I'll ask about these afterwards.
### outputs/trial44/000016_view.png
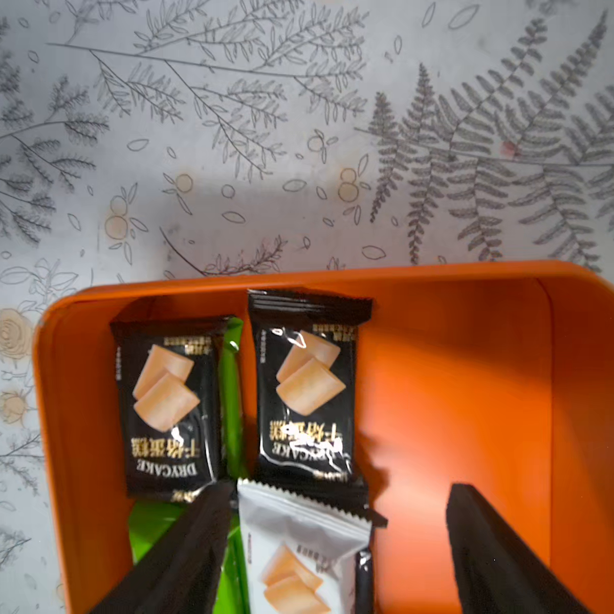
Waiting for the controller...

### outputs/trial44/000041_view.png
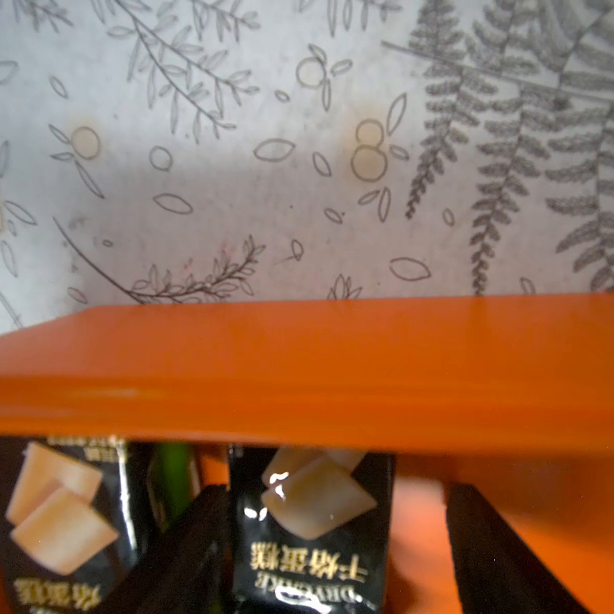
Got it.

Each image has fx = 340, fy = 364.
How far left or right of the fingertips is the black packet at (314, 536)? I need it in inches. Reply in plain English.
Something like 0.3 inches to the left.

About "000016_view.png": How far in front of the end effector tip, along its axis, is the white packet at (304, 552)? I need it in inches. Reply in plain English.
I'd say 0.6 inches.

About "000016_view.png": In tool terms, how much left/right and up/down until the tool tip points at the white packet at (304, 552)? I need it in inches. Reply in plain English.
0.5 inches to the left and 1.8 inches down.

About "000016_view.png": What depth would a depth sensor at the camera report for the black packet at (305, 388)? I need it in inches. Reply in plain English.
Depth: 5.6 inches.

